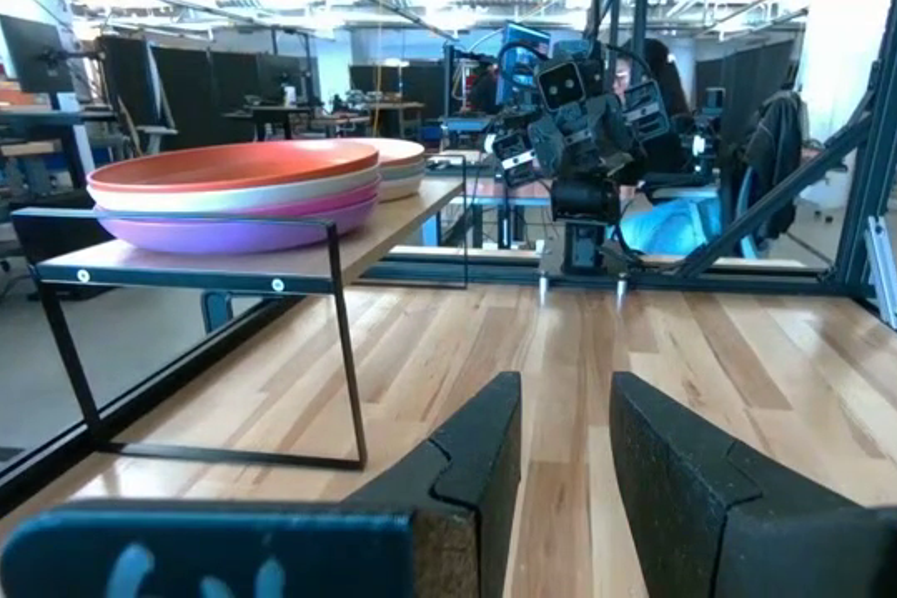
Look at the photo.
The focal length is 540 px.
What is the Euclidean distance from the gripper fingertips to the purple plate at (x=155, y=234)?
A) 4 inches B) 13 inches C) 8 inches
B
